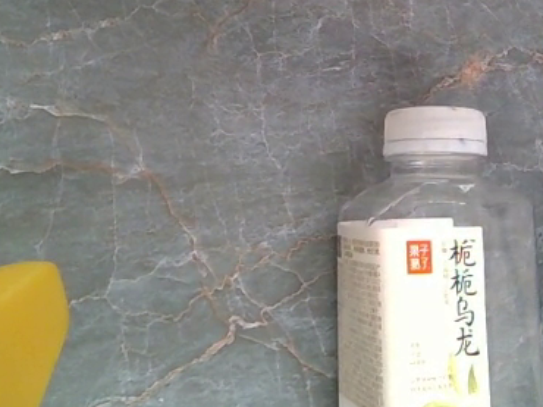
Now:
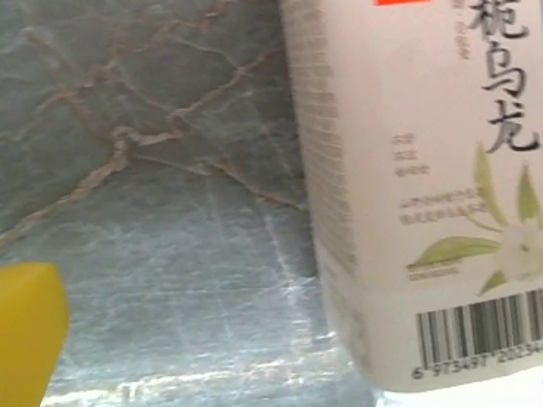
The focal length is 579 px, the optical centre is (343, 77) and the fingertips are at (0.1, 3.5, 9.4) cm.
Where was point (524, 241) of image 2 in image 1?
[470, 406]
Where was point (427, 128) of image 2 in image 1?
[426, 340]
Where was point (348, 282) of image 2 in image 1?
out of view
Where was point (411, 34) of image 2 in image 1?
[422, 290]
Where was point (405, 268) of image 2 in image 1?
out of view
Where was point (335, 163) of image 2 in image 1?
[376, 354]
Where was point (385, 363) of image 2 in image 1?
out of view
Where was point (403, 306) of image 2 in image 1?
out of view
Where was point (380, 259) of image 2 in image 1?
out of view
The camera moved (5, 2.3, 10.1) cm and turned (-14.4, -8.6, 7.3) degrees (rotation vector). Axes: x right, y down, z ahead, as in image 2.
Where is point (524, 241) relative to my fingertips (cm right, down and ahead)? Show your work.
Match in image 1: (470, 406)
Lens distortion: small
Corrected for the turn = (470, 406) rotated by (14.4, 8.6, -7.3) degrees = (578, 223)
Disparity in x = 578 - 524 = 54 px
Pixels from centre = 578 - 343 = 235 px
Depth = (focal length * move right - pixels from centre * move ahead) / disparity = (579 * 5 - 235 * 10.1) / 54 = (2895 - 2373.5) / 54 = 521.5 / 54 = 9.7 cm
Right of the camera = (x - centre x) * depth / focal length = (524 - 343) * 9.7 / 579 = 3.0 cm
Down from the camera = (y - centre y) * depth / focal length = (241 - 77) * 9.7 / 579 = 2.7 cm
From the fingertips = (right, down, depth) - fingertips = (3.0, 2.7, 9.7) - (0.1, 3.5, 9.4) = (2.9, -0.8, 0.3) cm
Between the fingers? maybe
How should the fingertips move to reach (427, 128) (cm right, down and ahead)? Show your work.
Match in image 1: (426, 340)
Lens distortion: small
Corrected for the turn = (426, 340) rotated by (14.4, 8.6, -7.3) degrees = (531, 168)
Disparity in x = 531 - 427 = 104 px
Pixels from centre = 531 - 343 = 188 px
Depth = (focal length * move right - pixels from centre * move ahead) / disparity = (579 * 5 - 188 * 10.1) / 104 = (2895 - 1898.8) / 104 = 996.2 / 104 = 9.6 cm
Right of the camera = (x - centre x) * depth / focal length = (427 - 343) * 9.6 / 579 = 1.4 cm
Down from the camera = (y - centre y) * depth / focal length = (128 - 77) * 9.6 / 579 = 0.8 cm
From the fingertips = (right, down, depth) - fingertips = (1.4, 0.8, 9.6) - (0.1, 3.5, 9.4) = (1.3, -2.7, 0.2) cm
Between the fingers? no
